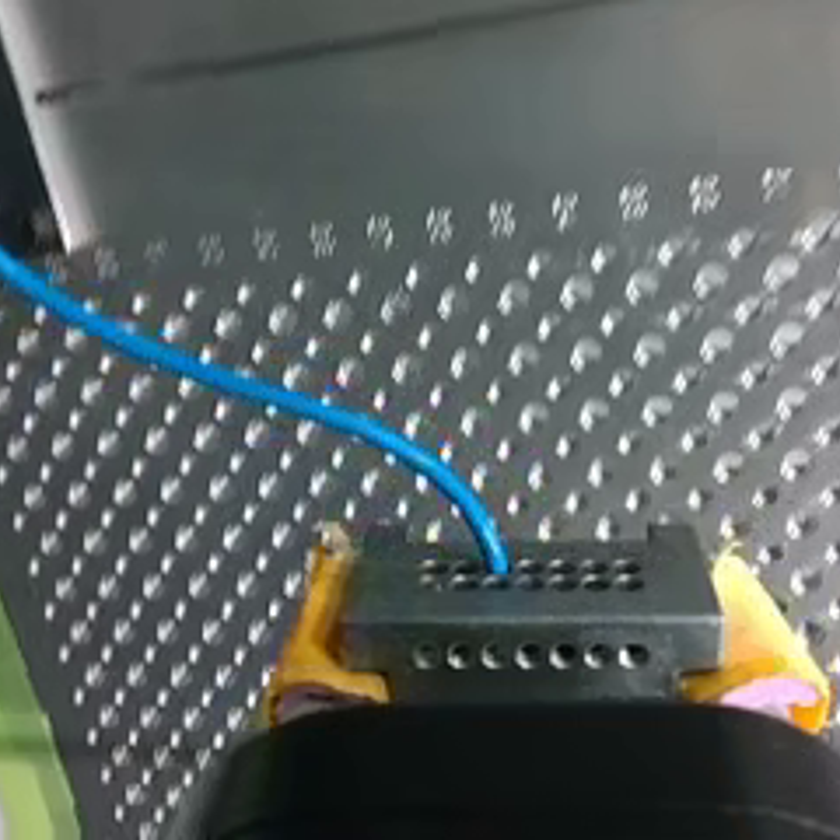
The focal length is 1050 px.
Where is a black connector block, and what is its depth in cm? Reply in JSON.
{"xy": [537, 607], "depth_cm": 11.1}
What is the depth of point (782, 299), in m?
0.30
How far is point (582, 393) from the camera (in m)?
0.33
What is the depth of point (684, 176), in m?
0.30
